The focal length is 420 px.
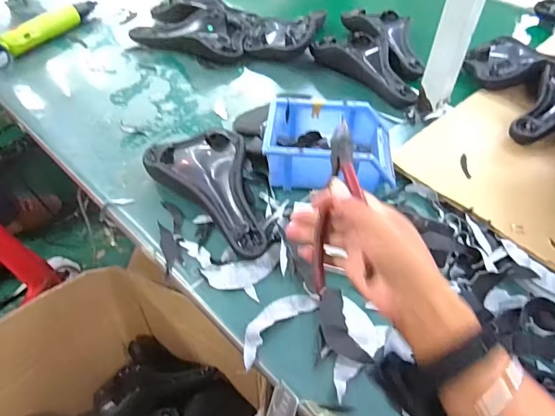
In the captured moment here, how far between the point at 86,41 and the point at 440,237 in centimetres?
80.7

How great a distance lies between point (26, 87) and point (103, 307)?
43.2 cm

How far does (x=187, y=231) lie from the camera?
55.1cm

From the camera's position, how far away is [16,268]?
3.395ft

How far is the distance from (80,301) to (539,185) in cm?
77.2

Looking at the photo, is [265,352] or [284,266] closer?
[265,352]

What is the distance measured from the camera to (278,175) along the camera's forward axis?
0.57 m

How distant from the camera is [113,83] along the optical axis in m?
0.78

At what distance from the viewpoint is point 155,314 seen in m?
0.88

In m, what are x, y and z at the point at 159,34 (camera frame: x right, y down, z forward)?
(-0.242, -0.357, 0.862)

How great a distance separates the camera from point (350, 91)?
2.512 feet

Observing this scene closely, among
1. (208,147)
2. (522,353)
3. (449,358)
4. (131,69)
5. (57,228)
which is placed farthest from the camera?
(57,228)

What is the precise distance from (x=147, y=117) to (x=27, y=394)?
57.0 centimetres

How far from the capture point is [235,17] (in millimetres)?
880

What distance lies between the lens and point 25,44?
0.83m

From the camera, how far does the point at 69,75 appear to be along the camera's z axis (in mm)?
798

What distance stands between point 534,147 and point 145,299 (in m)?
0.74

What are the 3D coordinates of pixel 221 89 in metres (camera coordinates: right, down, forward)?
(-0.104, -0.218, 0.774)

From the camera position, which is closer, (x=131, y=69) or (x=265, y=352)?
(x=265, y=352)

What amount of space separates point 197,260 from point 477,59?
26.38 inches

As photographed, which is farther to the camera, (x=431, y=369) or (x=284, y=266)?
(x=284, y=266)

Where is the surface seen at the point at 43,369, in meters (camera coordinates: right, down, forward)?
(-0.444, 0.308, 0.798)

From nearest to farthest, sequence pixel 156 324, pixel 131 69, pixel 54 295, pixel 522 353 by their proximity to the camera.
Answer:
pixel 522 353 → pixel 54 295 → pixel 131 69 → pixel 156 324
